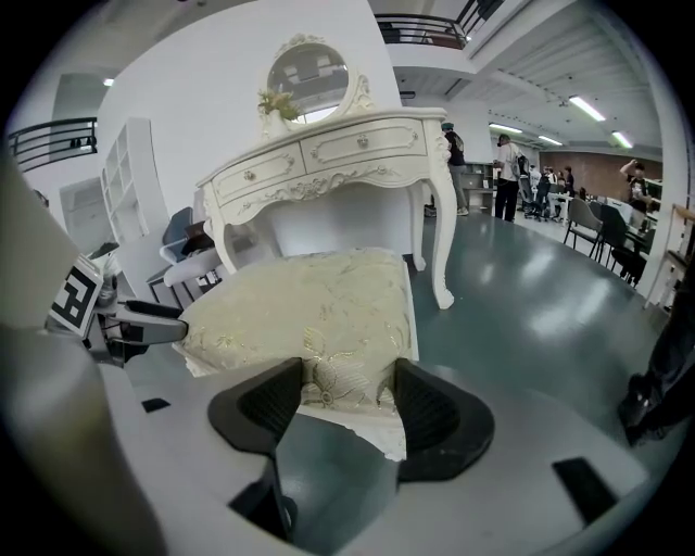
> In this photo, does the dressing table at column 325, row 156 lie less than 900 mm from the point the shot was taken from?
Yes.
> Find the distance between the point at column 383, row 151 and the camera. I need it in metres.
0.411 m.
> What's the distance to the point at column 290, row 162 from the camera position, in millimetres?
462 mm.
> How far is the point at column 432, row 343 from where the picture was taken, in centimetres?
53.5 cm.
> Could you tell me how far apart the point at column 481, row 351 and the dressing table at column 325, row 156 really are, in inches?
32.9 in.
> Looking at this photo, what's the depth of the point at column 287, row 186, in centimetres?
49.7 cm.
